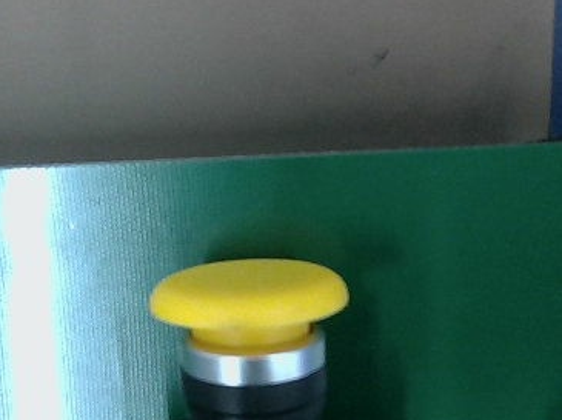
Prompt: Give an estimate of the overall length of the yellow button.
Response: 3.9 cm

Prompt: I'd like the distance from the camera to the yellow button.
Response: 13.7 cm

